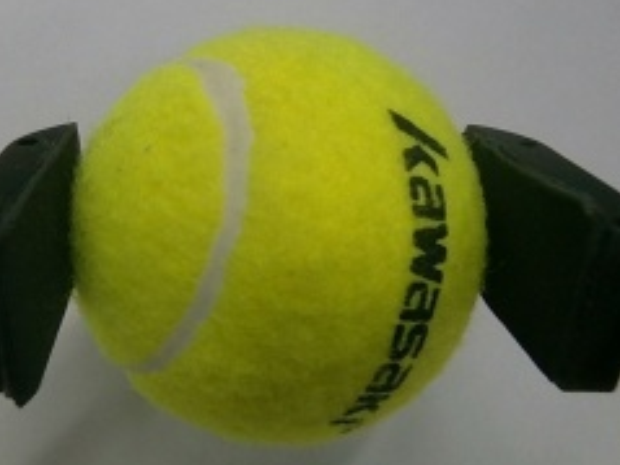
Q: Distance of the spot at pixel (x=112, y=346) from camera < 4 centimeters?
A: No
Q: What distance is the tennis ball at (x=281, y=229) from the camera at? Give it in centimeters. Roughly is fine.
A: About 8 centimeters
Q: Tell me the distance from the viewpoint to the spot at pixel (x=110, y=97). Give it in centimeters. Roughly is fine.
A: About 15 centimeters
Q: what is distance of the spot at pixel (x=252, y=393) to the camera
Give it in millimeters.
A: About 84 millimeters
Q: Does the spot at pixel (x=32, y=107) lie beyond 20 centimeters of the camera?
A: No
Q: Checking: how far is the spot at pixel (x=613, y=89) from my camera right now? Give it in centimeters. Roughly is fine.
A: About 21 centimeters
